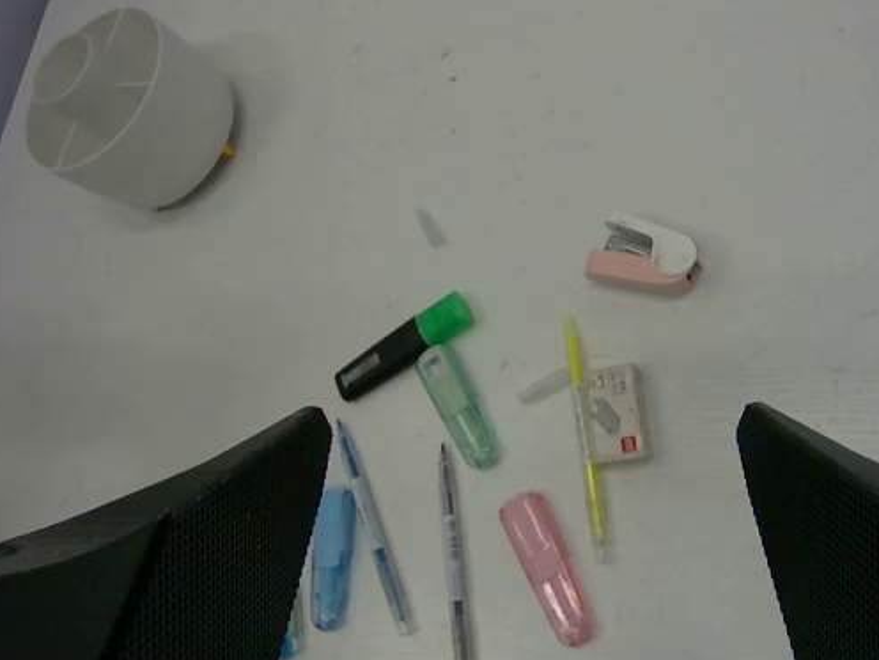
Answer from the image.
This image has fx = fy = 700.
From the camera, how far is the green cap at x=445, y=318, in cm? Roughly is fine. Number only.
45
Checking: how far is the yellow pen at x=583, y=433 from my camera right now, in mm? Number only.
401
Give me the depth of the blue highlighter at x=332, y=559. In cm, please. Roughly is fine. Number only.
43
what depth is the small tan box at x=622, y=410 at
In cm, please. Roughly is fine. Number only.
39
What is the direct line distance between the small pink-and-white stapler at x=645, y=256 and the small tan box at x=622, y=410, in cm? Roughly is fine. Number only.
9
